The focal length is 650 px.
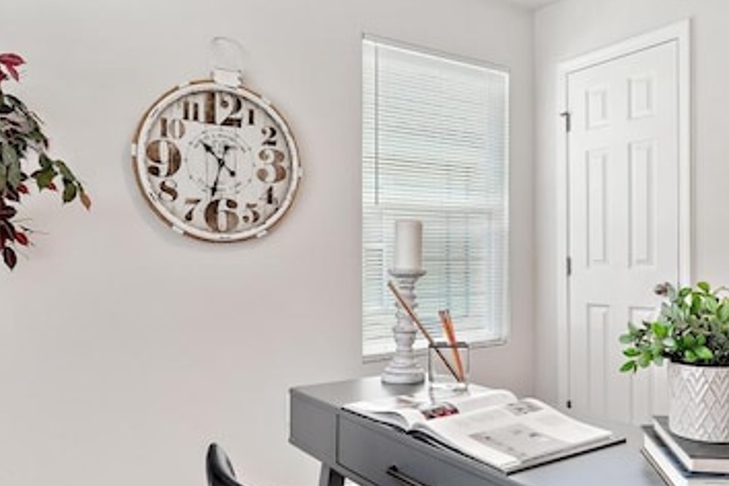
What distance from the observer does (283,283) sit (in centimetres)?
285

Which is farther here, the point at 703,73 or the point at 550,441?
the point at 703,73

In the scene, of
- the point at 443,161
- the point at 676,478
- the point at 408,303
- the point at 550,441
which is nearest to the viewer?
the point at 676,478

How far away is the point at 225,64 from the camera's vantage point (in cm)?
275

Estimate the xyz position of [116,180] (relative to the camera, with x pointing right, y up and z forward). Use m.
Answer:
(-0.90, 0.22, 2.52)

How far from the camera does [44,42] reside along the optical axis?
7.89 feet

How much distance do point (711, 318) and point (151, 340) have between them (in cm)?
204

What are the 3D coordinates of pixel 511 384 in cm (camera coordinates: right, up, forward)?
(83, -79, 355)

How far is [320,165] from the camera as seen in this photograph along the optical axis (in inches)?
117

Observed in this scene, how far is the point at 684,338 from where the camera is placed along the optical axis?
1121 mm

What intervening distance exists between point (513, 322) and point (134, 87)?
2.20 m

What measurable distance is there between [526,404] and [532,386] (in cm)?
223

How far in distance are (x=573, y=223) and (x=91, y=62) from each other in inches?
92.4

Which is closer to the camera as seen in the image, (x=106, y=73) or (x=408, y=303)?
(x=408, y=303)

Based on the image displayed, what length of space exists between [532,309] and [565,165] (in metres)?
0.82

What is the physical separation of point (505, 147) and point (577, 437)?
250 centimetres

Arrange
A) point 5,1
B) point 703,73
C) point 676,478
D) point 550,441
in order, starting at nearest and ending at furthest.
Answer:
point 676,478
point 550,441
point 5,1
point 703,73

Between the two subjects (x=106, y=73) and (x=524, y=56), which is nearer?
(x=106, y=73)

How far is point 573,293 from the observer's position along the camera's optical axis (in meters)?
3.40

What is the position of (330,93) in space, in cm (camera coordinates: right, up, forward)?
(-14, 66, 299)

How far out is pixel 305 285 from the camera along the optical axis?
2906mm

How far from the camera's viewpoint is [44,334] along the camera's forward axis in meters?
2.38

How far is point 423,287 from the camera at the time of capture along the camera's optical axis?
332 centimetres
